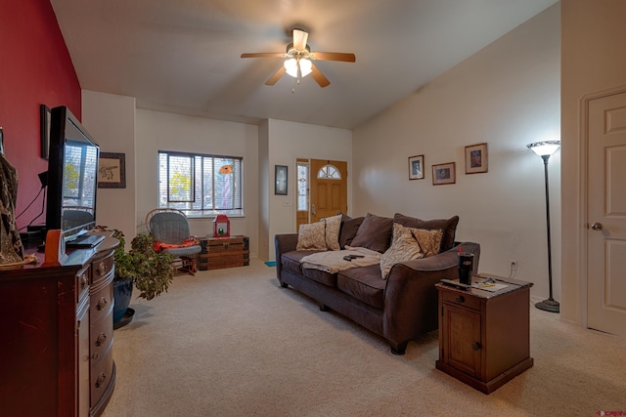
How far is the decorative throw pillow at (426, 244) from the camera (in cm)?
265.4
